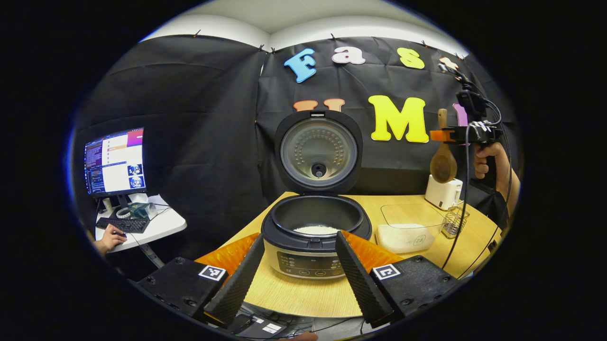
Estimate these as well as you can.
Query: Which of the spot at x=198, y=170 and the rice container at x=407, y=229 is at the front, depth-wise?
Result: the rice container at x=407, y=229
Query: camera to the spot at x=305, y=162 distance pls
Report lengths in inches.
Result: 14.9 inches
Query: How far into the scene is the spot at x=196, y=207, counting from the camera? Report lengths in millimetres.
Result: 699 millimetres
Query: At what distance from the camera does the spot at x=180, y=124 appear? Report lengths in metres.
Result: 0.569 metres
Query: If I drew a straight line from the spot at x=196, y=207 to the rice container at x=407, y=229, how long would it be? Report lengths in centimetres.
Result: 96.8 centimetres
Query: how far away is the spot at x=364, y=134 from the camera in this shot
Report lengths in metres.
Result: 0.707 metres
